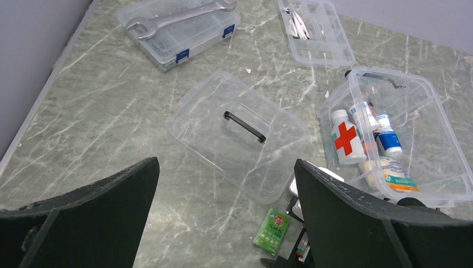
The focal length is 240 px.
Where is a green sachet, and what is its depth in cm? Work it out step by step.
Pixel: (268, 238)
Opposite edges: (263, 249), (281, 213)
Apparent size = √((281 − 263)² + (249 − 213)²) = 40 px
True size ≈ 5.8 cm
Distance from the camera = focal length × true size ÷ apparent size = 240 × 5.8 ÷ 40 = 34.8 cm
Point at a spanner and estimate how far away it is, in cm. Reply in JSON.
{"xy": [155, 23], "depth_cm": 42.3}
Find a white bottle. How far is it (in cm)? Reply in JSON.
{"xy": [347, 142], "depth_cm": 40.0}
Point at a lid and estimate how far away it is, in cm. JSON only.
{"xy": [247, 142], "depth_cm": 42.6}
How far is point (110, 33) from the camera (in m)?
0.456
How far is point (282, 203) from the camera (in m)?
0.395
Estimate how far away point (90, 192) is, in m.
0.090
